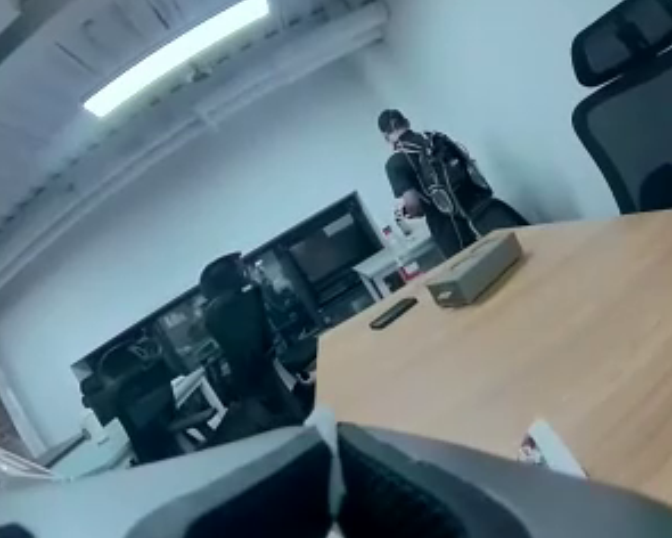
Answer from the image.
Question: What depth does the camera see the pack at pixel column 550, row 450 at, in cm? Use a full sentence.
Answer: The pack at pixel column 550, row 450 sits 23.8 centimetres from the camera.

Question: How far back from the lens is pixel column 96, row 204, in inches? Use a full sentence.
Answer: The distance from the camera to pixel column 96, row 204 is 99.0 inches.

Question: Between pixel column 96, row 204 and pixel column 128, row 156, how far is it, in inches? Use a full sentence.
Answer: Measured point to point, pixel column 128, row 156 and pixel column 96, row 204 are 20.0 inches apart.

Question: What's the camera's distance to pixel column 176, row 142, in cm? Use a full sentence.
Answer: Pixel column 176, row 142 appears at a camera distance of 251.0 centimetres.

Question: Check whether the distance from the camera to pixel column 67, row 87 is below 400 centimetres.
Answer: Yes

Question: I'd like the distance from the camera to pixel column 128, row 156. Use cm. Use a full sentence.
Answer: The depth of pixel column 128, row 156 is 242.3 centimetres.

